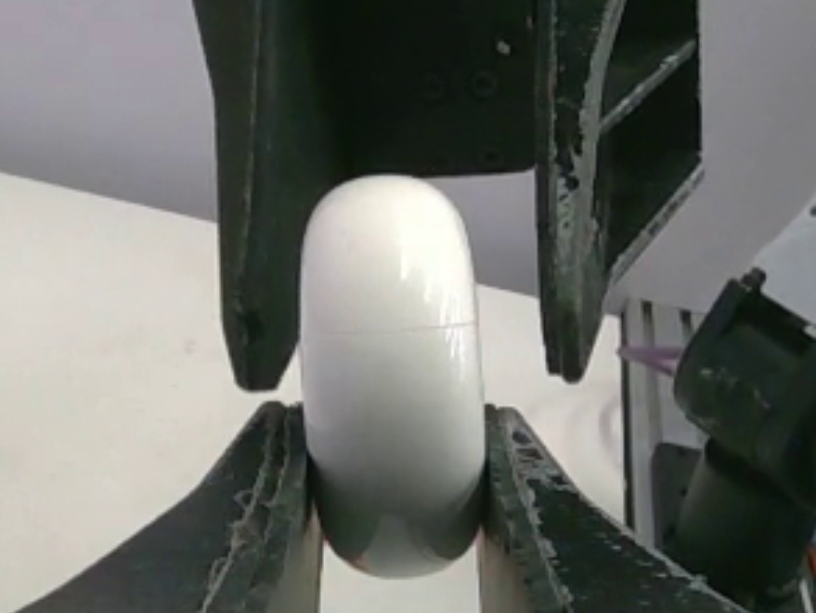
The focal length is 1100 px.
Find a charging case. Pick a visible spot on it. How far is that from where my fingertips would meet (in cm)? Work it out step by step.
Where the fingertips would meet: at (403, 433), depth ≈ 14.9 cm
Charging case: at (394, 369), depth ≈ 11.6 cm
Ahead = object depth − fingertip depth = 11.6 − 14.9 = -3.3 cm
Right of the fingertips ≈ -0.1 cm
Down from the fingertips ≈ -1.1 cm
Straight-line distance = √(ahead² + right² + down²) = √((-3.3)² + (-0.1)² + (-1.1)²) = 3.5 cm
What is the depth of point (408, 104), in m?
0.209
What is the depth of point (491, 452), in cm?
12.4
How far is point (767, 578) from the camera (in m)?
0.509
